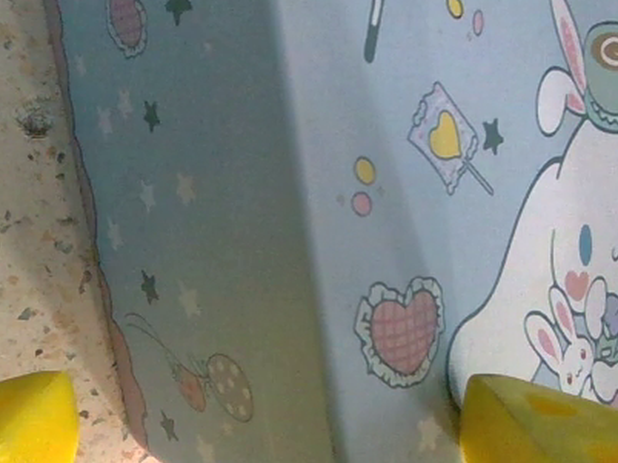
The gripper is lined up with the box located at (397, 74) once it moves 17mm right and 50mm up.
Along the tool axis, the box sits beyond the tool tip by 10mm.
